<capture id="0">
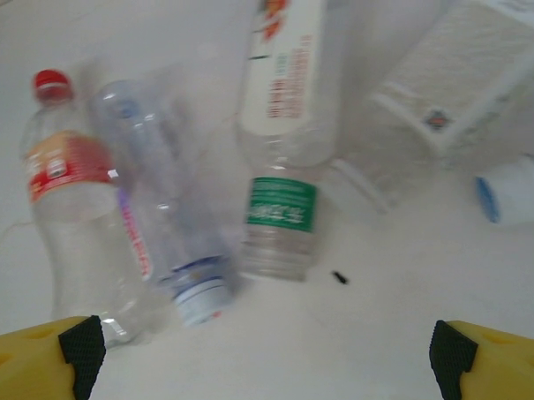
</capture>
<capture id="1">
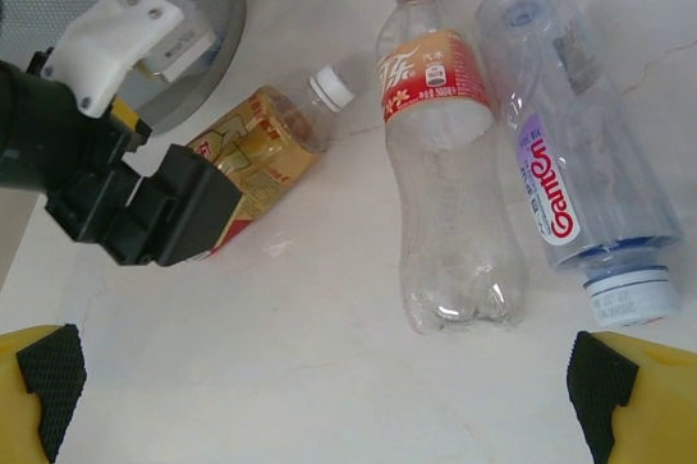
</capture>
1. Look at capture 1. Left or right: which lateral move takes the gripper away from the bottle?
left
